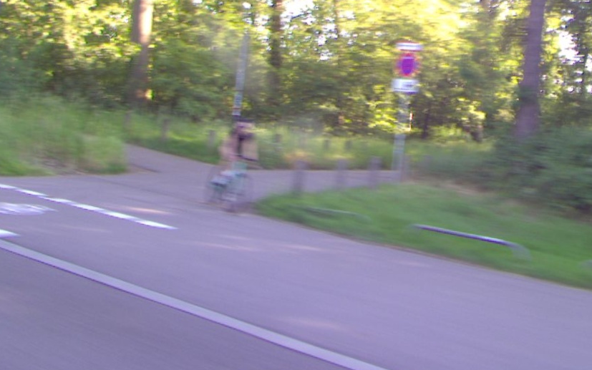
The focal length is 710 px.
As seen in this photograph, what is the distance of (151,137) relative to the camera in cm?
2108

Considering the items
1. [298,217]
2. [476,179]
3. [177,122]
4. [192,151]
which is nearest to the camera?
[298,217]

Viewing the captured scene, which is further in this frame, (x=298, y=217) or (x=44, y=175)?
(x=44, y=175)

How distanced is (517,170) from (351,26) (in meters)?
18.3

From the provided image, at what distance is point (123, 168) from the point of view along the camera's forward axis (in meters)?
15.8

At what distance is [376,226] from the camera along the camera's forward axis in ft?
38.0

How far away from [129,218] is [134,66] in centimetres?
1633

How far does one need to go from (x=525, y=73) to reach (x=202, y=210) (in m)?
8.75

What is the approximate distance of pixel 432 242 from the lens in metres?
10.4

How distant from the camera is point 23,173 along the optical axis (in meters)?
14.1

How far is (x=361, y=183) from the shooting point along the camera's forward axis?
18.9 metres

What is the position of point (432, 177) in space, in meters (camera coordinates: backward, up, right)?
(-18.51, 0.21, 3.63)

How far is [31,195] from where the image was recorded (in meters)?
11.7

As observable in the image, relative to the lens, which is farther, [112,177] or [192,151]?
[192,151]

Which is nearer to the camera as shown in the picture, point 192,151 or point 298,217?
point 298,217

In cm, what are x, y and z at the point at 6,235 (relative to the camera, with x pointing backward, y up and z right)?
(-813, -50, -306)

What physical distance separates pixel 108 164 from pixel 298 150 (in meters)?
6.92

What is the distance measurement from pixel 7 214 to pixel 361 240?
15.9ft

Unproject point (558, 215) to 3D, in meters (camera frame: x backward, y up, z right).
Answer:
(-13.55, -0.60, 5.23)

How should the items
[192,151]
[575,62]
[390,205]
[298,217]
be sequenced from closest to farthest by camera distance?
[298,217]
[390,205]
[192,151]
[575,62]

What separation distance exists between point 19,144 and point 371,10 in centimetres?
1826

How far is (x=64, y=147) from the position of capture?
625 inches

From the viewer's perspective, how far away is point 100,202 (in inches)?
466
